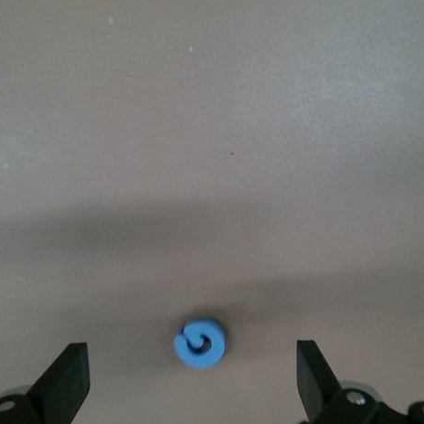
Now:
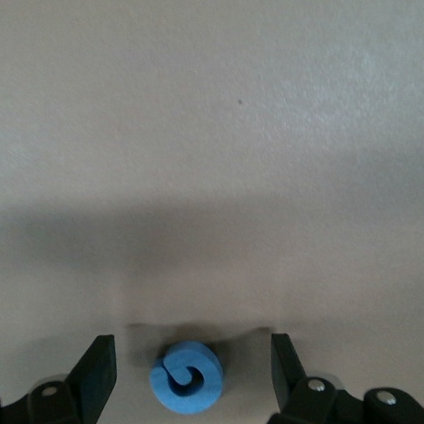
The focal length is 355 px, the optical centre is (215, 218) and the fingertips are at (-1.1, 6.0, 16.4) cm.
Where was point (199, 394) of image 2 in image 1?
[208, 354]
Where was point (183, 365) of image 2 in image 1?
[196, 334]
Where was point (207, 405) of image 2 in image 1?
[214, 361]
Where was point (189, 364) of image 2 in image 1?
[201, 333]
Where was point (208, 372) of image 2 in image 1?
[215, 339]
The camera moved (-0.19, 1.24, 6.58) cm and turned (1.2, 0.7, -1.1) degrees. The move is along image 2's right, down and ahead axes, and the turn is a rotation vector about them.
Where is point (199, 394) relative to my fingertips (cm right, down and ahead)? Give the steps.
Same point in image 1: (208, 354)
Lens distortion: small
With the camera's turn undone = (208, 354) rotated by (-1.2, -0.7, 1.1) degrees = (201, 362)
Disparity in y = 362 - 394 = -32 px
Pixels from centre = 362 - 218 = 144 px
Depth = (focal length · move down - pixels from centre · move ahead) / disparity = (355 · 1.24 - 144 · 6.58) / (-32) = (440.2 - 947.52) / (-32) = -507.32 / (-32) = 15.9 cm
Right of the camera = (x - centre x) · depth / focal length = (199 - 215) · 15.9 / 355 = -0.7 cm
Down from the camera = (y - centre y) · depth / focal length = (394 - 218) · 15.9 / 355 = 7.9 cm
Offset = (right, down, depth) - fingertips = (-0.7, 7.9, 15.9) - (-1.1, 6.0, 16.4) = (0.4, 1.9, -0.5) cm
Between the fingers? no
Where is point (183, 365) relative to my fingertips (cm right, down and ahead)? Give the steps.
Same point in image 1: (196, 334)
Lens distortion: small
With the camera's turn undone = (196, 334) rotated by (-1.2, -0.7, 1.1) degrees = (189, 342)
Disparity in y = 342 - 365 = -23 px
Pixels from centre = 342 - 218 = 124 px
Depth = (focal length · move down - pixels from centre · move ahead) / disparity = (355 · 1.24 - 124 · 6.58) / (-23) = (440.2 - 815.92) / (-23) = -375.72 / (-23) = 16.3 cm
Right of the camera = (x - centre x) · depth / focal length = (183 - 215) · 16.3 / 355 = -1.5 cm
Down from the camera = (y - centre y) · depth / focal length = (365 - 218) · 16.3 / 355 = 6.7 cm
Offset = (right, down, depth) - fingertips = (-1.5, 6.7, 16.3) - (-1.1, 6.0, 16.4) = (-0.4, 0.7, -0.1) cm
Between the fingers? yes
